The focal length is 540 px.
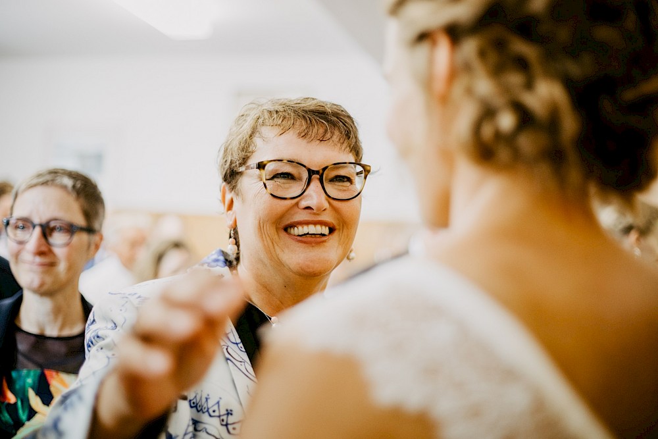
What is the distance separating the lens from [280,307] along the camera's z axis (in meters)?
1.62

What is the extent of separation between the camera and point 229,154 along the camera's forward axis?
1.69 meters

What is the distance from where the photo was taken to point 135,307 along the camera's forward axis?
4.01 ft

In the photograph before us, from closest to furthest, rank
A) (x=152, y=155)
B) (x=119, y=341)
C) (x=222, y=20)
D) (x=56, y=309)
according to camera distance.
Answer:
(x=119, y=341)
(x=56, y=309)
(x=222, y=20)
(x=152, y=155)

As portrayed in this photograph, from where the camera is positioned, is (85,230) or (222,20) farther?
(222,20)

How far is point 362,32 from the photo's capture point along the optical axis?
4891mm

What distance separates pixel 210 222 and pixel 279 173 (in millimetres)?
5383

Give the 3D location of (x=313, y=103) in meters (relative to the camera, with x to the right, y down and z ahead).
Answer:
(-0.05, -0.36, 1.67)

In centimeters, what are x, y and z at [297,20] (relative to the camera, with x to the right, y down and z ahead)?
(-34, -216, 592)

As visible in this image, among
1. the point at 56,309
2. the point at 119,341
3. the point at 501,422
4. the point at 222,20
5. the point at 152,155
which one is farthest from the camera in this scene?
the point at 152,155

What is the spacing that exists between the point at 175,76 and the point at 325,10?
10.9 ft

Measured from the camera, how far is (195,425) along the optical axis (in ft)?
3.76

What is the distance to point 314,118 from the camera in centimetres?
164

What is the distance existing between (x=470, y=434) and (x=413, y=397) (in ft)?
0.25

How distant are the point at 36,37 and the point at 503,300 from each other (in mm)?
7842

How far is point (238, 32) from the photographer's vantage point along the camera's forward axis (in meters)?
6.30

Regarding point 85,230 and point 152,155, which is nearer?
point 85,230

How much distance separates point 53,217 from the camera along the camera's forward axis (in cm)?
216

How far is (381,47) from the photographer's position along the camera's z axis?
5.38m

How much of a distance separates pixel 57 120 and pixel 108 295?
7170 mm

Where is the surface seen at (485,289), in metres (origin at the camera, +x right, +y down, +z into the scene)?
(0.18, 0.08, 0.61)

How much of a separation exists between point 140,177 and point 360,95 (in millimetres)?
3032

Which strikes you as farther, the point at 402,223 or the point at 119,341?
the point at 402,223
